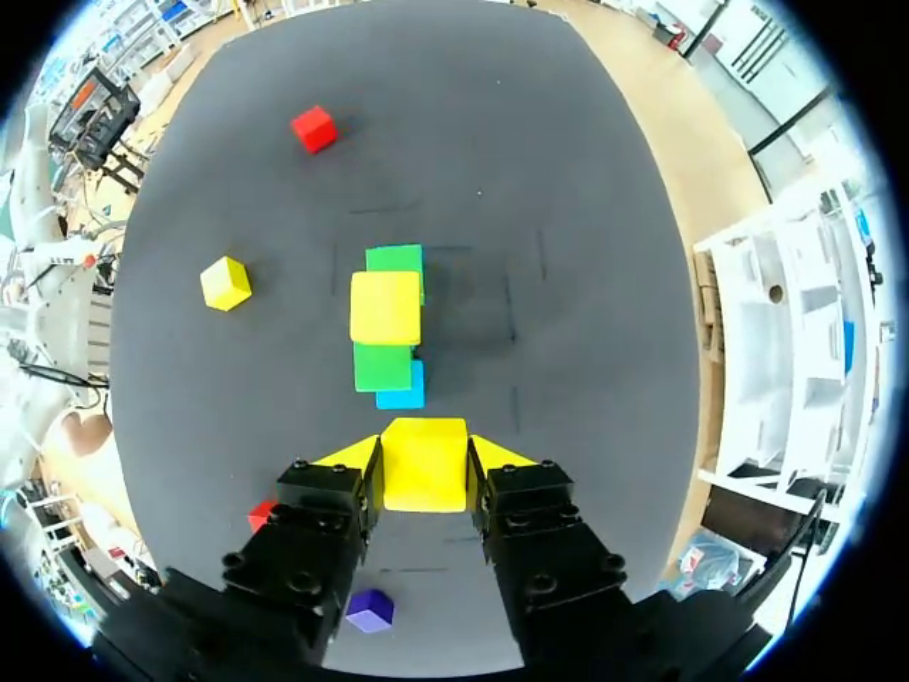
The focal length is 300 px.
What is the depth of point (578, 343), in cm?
21.7
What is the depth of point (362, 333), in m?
0.125
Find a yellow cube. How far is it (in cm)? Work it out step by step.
Position in the image: (384, 297)
Edges: (384, 272), (384, 344)
Apparent span = 344 - 272 = 72 px
Actual span ~ 3.1 cm
Depth = focal length * actual span / apparent span = 300 * 3.1 / 72 = 12.9 cm
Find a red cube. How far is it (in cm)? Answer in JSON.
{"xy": [314, 127], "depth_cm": 20.2}
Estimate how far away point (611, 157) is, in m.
0.238
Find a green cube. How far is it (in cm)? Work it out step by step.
Position in the image: (379, 365)
Edges: (354, 367), (411, 367)
Apparent span = 411 - 354 = 57 px
Actual span ~ 3.0 cm
Depth = focal length * actual span / apparent span = 300 * 3.0 / 57 = 15.8 cm
